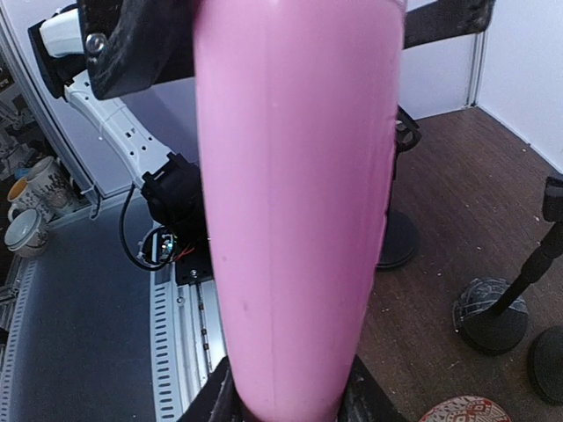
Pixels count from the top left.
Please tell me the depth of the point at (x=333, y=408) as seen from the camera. Roughly 7 centimeters from the viewpoint.
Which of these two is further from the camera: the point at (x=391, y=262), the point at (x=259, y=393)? Farther: the point at (x=391, y=262)
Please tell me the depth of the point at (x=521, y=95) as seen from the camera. Depth: 52 centimeters.
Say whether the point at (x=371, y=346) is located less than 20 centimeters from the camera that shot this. No
